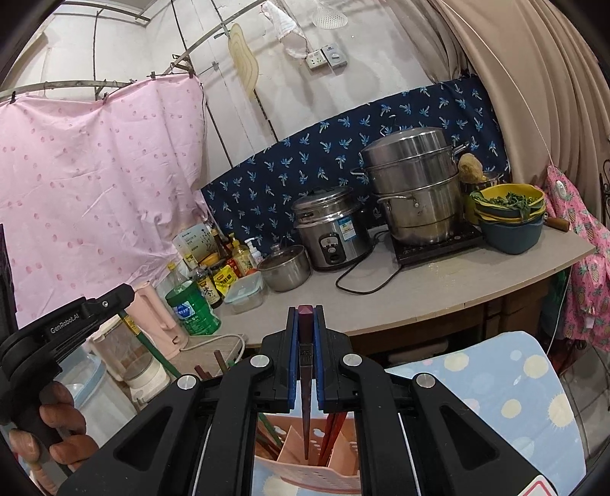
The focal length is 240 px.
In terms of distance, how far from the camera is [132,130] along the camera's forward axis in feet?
2.365

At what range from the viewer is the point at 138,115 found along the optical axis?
28.34 inches

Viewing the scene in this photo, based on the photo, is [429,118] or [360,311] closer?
[360,311]

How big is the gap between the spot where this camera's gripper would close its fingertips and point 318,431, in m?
0.209

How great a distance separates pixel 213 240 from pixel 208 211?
16.5 centimetres

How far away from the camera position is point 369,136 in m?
0.840

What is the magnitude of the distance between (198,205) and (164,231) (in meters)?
0.256

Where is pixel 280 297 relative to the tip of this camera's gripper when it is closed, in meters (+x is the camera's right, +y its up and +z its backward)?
(-0.093, -0.104, -0.682)

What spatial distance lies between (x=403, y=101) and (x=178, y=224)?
113.0 centimetres

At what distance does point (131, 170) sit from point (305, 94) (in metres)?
0.857

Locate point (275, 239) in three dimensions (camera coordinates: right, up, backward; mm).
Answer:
(-160, 89, -1195)

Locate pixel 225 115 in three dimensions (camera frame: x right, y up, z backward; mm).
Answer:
(-426, 744, -1031)

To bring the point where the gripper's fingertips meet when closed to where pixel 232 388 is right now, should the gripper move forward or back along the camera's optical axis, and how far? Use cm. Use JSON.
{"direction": "back", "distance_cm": 6.8}

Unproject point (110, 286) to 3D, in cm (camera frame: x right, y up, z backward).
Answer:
(-66.6, -10.3, -59.5)

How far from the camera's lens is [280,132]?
1022mm

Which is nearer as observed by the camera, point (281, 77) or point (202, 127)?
point (281, 77)

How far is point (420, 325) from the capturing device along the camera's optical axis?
56.3 centimetres

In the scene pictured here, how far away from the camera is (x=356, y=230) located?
78.2 cm

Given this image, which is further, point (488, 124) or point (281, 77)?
point (281, 77)

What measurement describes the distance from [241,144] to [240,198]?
0.291 metres

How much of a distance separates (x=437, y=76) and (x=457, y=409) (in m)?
1.200

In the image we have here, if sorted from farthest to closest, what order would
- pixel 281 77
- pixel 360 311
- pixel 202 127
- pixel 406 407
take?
pixel 202 127, pixel 281 77, pixel 360 311, pixel 406 407

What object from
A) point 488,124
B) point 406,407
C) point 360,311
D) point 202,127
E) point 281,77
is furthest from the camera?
point 202,127

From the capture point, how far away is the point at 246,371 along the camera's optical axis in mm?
70

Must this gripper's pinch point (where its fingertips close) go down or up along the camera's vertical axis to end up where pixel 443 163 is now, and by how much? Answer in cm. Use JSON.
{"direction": "up", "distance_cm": 28.4}

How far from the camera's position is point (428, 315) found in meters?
0.452

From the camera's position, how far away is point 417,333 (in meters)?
0.579
